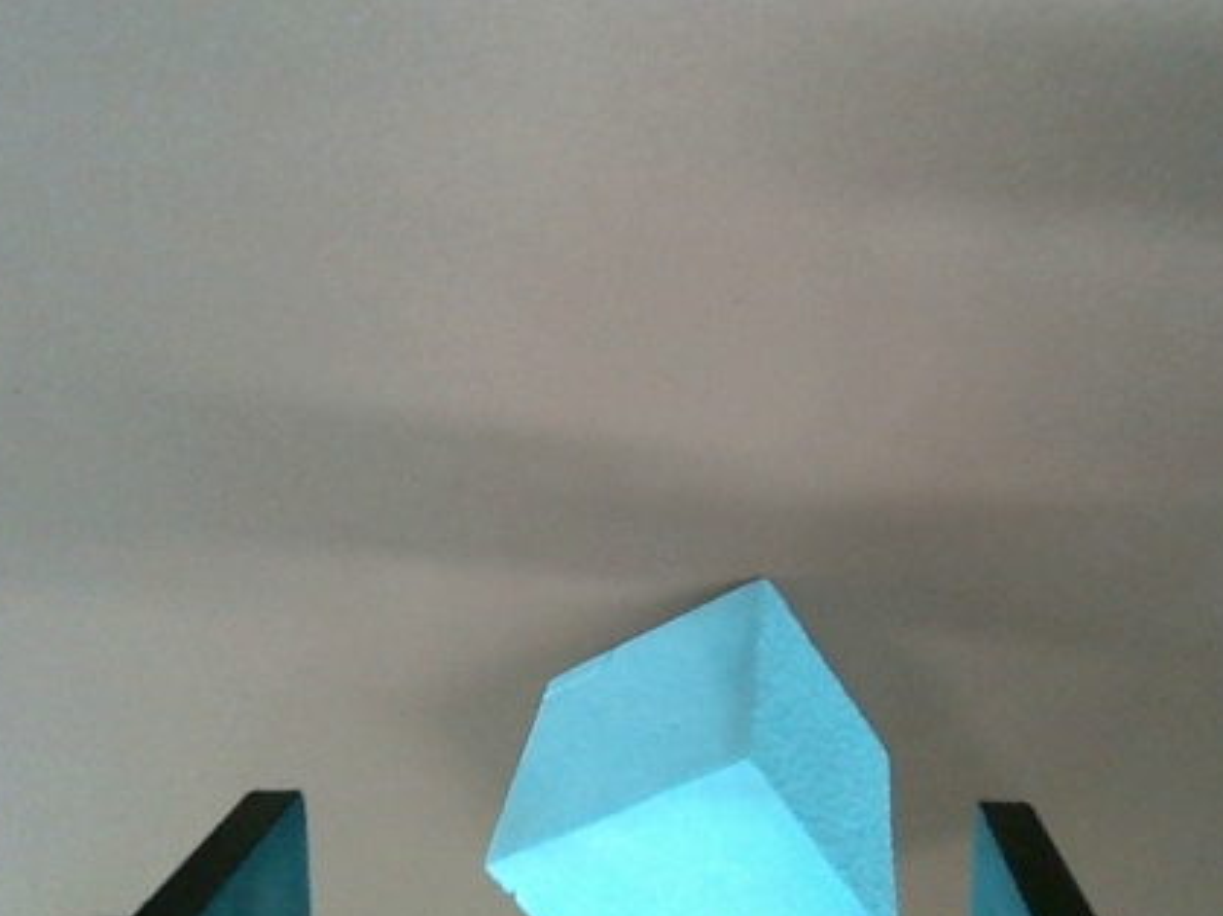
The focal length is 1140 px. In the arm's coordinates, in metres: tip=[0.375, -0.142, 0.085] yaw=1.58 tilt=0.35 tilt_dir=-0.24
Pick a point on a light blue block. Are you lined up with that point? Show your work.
Light blue block: at (699, 815)
Where the gripper would land: (703, 534)
Gap right in the picture ≈ 0.005 m
Gap up in the picture ≈ -0.022 m
Picture right, in the arm's axes = (cos(yaw), sin(yaw)) = (cos(1.58), sin(1.58)) = (-0.009, 1.000)
Picture up, in the arm's axes = (-sin(yaw), cos(yaw)) = (-1.000, -0.009)
Move = gap right × picture right + gap up × picture up = 0.005 × (-0.009, 1.000) + (-0.022) × (-1.000, -0.009) = (0.022, 0.005) m
Goal = tip + move = (0.375, -0.142) + (0.022, 0.005) = (0.397, -0.137) m
Distance to move = √(0.022² + 0.005²) = 0.023 m
Lined up (within 0.02 m)? 0.023 ≥ 0.02, so no
